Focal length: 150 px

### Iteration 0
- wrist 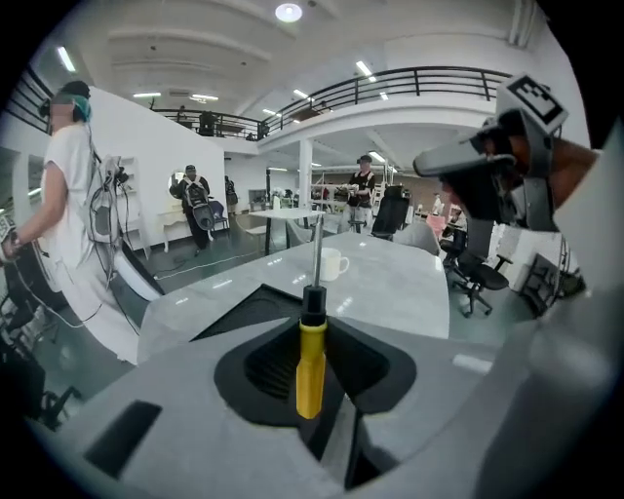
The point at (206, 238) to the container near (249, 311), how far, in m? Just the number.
3.11
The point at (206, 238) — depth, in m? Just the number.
2.60
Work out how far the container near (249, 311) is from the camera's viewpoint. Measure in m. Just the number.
0.28

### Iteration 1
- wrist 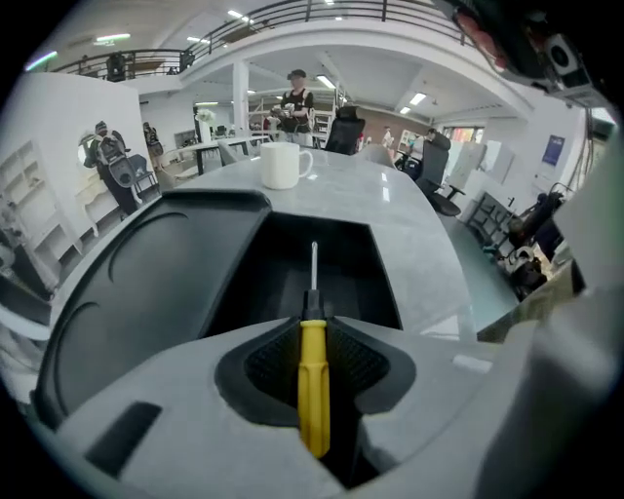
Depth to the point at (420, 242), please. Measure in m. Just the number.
0.24
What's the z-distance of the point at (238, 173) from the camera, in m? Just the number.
0.41
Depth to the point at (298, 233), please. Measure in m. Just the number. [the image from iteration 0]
1.13
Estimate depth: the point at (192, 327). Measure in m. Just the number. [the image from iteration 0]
0.28
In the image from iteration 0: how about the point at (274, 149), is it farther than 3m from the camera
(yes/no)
yes
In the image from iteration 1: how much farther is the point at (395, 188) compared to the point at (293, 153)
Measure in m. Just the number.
0.15
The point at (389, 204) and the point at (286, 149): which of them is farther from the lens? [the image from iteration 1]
point at (389, 204)
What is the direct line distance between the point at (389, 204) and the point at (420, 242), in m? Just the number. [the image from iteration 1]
0.14
